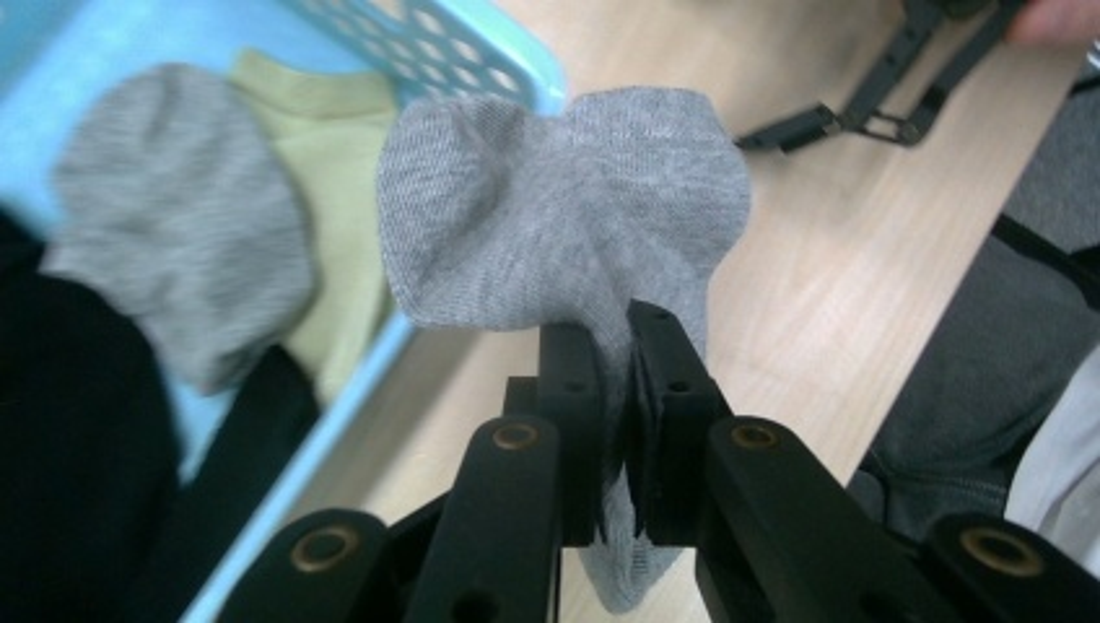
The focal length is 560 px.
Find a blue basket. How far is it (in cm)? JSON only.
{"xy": [447, 45], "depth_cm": 18.6}
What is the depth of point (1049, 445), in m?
0.341
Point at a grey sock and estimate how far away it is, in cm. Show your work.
Pixel: (180, 237)
Edges: (77, 132), (302, 307)
Size in the image = √((302 − 77)² + (307 − 132)²) = 285 px
Actual size ≈ 11.3 cm
Depth = focal length × actual size ÷ size in the image = 560 × 11.3 ÷ 285 = 22.2 cm
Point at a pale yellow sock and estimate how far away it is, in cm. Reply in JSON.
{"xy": [325, 112], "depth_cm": 23.3}
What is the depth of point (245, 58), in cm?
23.3
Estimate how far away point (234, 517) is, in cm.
21.0
